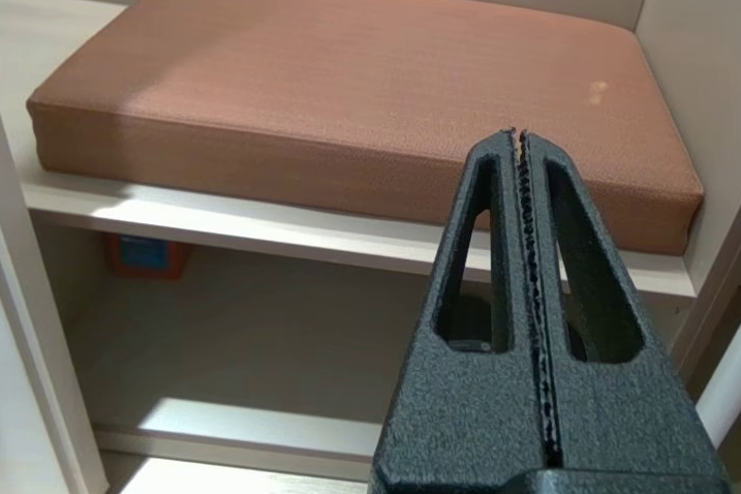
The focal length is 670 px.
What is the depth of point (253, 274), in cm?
106.4
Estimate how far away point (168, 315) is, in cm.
98.5
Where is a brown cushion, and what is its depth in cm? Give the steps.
Location: (366, 73)
Endpoints: (68, 57), (683, 144)
Size in the image = √((683 − 68)² + (144 − 57)²) = 621 px
Actual size ≈ 67.0 cm
Depth = focal length × actual size ÷ size in the image = 670 × 67.0 ÷ 621 = 72.3 cm
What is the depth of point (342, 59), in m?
0.783
